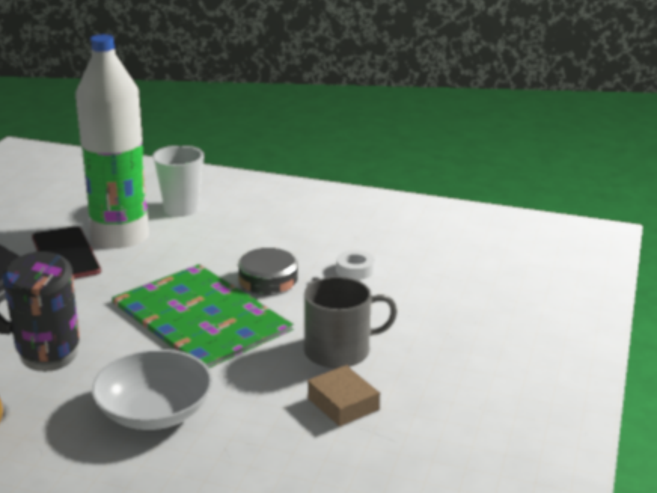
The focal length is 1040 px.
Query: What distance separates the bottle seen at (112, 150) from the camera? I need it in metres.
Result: about 1.48 meters
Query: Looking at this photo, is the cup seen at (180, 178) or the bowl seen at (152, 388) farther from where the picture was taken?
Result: the cup
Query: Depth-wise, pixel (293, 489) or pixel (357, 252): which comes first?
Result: pixel (293, 489)
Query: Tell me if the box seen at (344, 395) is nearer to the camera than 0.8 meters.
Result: no
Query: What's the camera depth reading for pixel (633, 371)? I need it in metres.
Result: about 2.61 meters
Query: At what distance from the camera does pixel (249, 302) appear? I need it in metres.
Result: about 1.40 meters
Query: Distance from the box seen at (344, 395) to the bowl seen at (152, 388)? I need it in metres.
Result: about 0.23 meters
